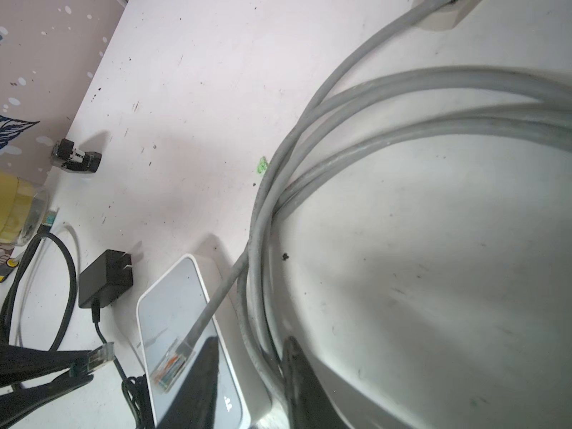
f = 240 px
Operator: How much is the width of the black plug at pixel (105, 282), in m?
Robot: It measures about 0.041 m.
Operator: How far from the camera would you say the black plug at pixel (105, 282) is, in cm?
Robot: I'd estimate 21.7 cm.
